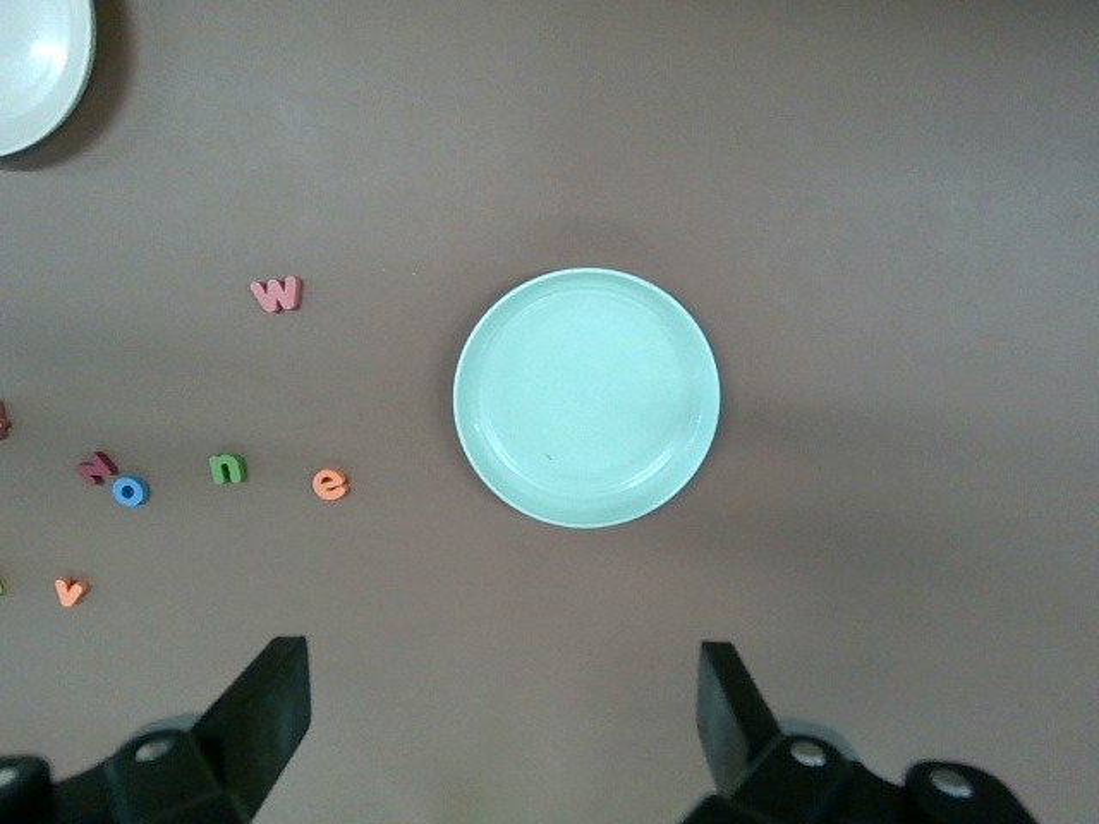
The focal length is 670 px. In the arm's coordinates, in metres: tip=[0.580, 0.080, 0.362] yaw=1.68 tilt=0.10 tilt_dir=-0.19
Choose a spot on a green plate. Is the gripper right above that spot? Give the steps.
Green plate: pixel (584, 393)
Where the gripper would land: (548, 394)
Gap right in the image ≈ 0.028 m
Gap up in the image ≈ 0.000 m
Image right, in the arm's axes = (cos(yaw), sin(yaw)) = (cos(1.68), sin(1.68)) = (-0.109, 0.994)
Image up, in the arm's axes = (-sin(yaw), cos(yaw)) = (-0.994, -0.109)
Move = gap right × image right + gap up × image up = 0.028 × (-0.109, 0.994) + 0.000 × (-0.994, -0.109) = (-0.003, 0.028) m
Goal = tip + move = (0.580, 0.080) + (-0.003, 0.028) = (0.577, 0.108) m
Length of the move = √((-0.003)² + 0.028²) = 0.028 m
Lined up (within 0.02 m)? 0.028 ≥ 0.02, so no
